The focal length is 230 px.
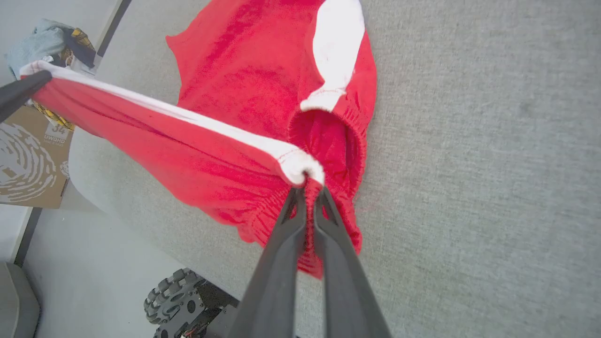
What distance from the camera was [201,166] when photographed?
0.154 m

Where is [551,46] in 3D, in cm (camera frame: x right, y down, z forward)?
(13.5, -6.5, 11.7)

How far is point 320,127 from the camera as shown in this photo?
14.7 centimetres

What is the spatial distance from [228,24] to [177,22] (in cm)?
14.5

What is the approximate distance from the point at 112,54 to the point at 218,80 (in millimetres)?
379

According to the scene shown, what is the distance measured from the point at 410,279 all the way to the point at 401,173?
63 mm

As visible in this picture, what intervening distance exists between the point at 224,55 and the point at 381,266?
0.769 feet

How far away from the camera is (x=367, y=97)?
0.150 m

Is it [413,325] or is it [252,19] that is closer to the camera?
[413,325]

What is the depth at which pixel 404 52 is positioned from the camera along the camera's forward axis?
0.508 ft

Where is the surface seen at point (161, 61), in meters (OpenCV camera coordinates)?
(-0.191, -0.145, 0.312)

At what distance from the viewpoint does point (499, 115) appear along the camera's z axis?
0.124m

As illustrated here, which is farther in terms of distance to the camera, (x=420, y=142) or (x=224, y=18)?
(x=224, y=18)

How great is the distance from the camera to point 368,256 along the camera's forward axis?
148mm

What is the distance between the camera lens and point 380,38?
0.542 feet

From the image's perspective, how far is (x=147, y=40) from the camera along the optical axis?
0.355m

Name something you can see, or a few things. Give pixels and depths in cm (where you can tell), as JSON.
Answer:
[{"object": "cardboard box", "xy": [27, 160]}, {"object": "shorts", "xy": [244, 70], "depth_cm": 21.1}]

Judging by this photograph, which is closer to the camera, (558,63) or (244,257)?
(558,63)
